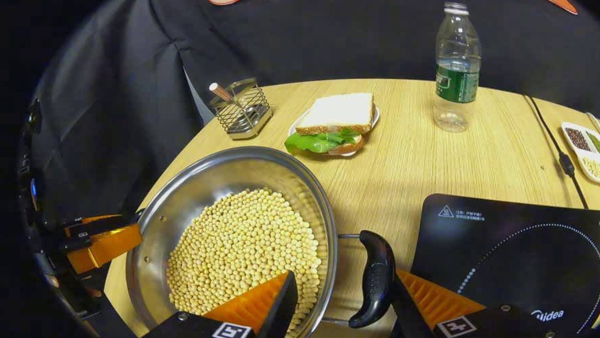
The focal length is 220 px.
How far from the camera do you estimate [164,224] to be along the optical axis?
253 millimetres

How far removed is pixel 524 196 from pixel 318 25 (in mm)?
610

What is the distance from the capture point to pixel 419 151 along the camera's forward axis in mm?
266

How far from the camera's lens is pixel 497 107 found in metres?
0.276

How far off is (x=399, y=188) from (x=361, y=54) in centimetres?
46.9

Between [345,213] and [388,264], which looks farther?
[345,213]

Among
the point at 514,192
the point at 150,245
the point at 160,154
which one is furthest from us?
the point at 160,154

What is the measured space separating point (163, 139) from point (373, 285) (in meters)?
1.023

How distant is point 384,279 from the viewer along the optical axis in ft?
0.345

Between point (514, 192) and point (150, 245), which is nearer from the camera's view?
point (514, 192)

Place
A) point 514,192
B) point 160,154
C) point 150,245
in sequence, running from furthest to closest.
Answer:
point 160,154, point 150,245, point 514,192

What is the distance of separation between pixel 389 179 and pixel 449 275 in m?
0.154

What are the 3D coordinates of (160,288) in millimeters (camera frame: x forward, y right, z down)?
(199, -184, 156)

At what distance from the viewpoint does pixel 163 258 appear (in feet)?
0.769

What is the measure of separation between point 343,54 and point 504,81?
0.437 meters

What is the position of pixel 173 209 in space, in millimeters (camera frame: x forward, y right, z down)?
(262, -172, 54)

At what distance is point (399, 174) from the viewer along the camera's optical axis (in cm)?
25.1

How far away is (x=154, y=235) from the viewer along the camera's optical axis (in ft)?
0.786

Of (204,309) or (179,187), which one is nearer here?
(204,309)

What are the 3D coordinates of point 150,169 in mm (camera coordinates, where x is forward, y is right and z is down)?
(854, -686, -25)

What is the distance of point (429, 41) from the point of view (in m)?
0.395

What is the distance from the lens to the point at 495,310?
4.4cm

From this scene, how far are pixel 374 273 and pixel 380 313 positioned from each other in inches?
1.12
